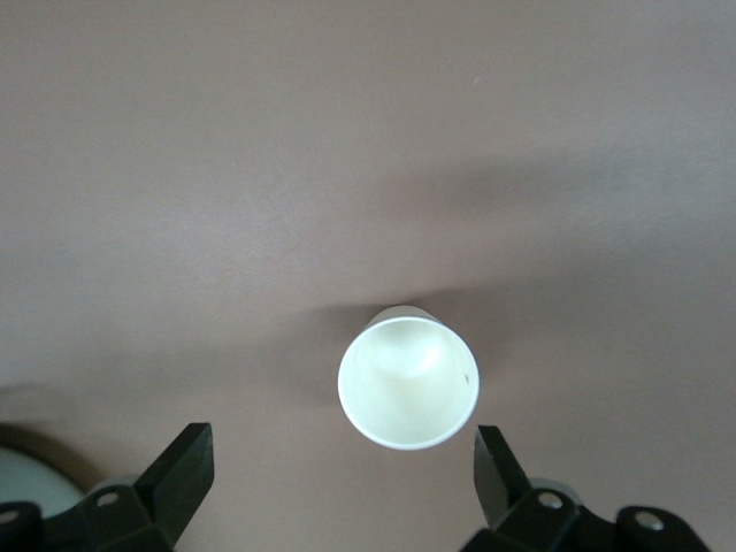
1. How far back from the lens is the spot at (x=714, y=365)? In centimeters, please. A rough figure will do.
around 32 cm
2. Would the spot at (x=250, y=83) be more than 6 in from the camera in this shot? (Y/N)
Y
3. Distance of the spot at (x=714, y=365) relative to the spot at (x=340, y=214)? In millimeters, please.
around 289 mm
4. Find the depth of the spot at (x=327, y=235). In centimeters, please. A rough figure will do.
around 31 cm
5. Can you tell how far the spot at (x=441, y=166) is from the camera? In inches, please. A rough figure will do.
around 12 in
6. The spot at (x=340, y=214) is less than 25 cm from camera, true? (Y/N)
N
